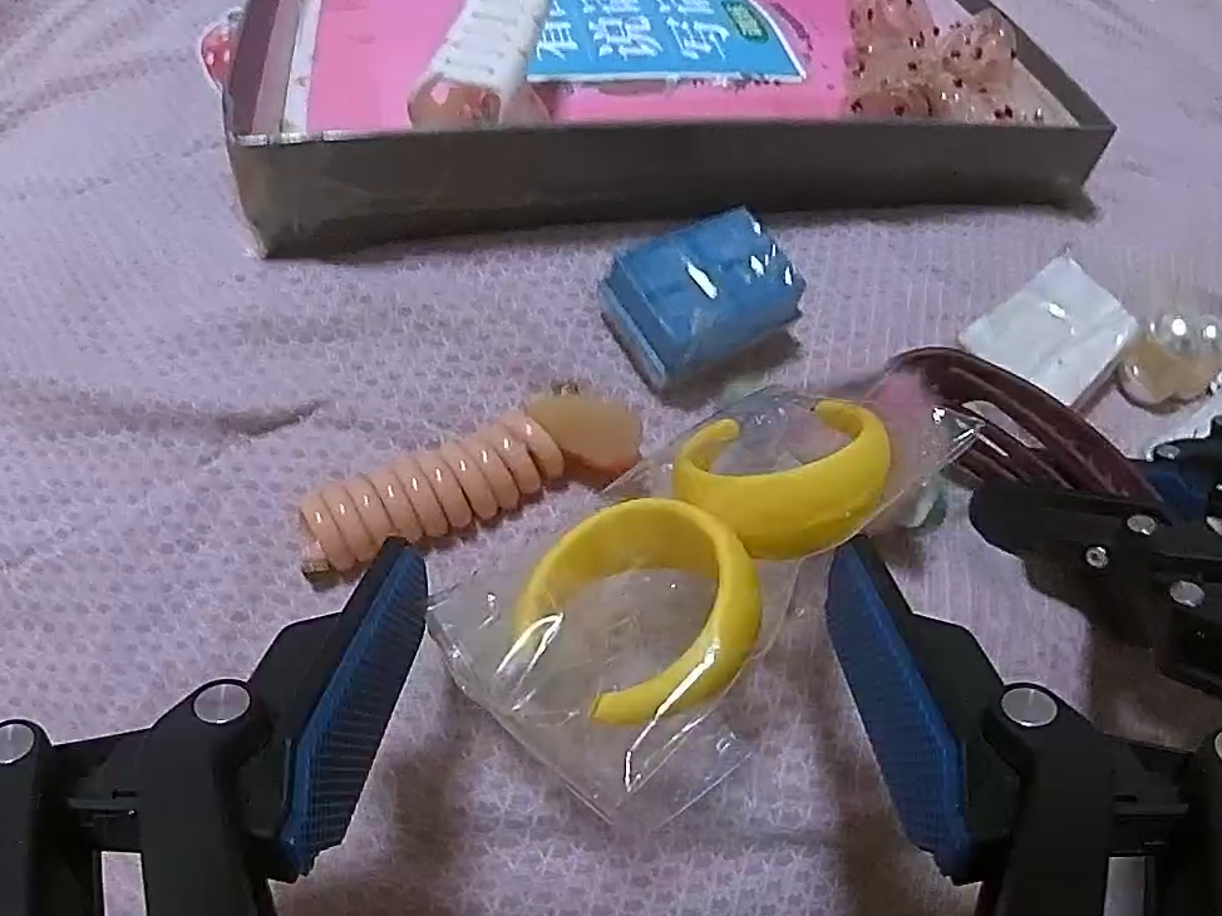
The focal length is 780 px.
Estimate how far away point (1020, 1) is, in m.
0.401
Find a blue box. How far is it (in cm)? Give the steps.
Location: (701, 292)
Endpoints: (616, 335), (782, 252)
Size in the image = sqrt((782 - 616)^2 + (335 - 252)^2) = 186 px
Actual size ≈ 4.8 cm
Depth = focal length * actual size / size in the image = 780 * 4.8 / 186 = 20.1 cm
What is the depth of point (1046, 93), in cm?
27.7
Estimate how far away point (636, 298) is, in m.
0.183
